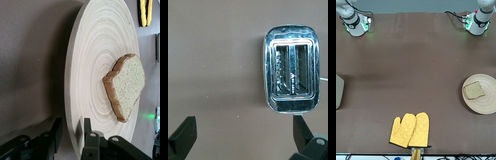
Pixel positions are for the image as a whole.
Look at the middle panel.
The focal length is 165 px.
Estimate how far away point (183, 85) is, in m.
0.641
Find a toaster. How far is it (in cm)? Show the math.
Position in the image: (292, 69)
Edges: (264, 71), (319, 68)
Apparent size = √((319 - 264)² + (71 - 68)²) = 55 px
Real size ≈ 15.5 cm
Distance from the camera = focal length × real size / apparent size = 165 × 15.5 / 55 = 46.5 cm
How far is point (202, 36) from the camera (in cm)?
63.5
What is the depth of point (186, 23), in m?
0.634
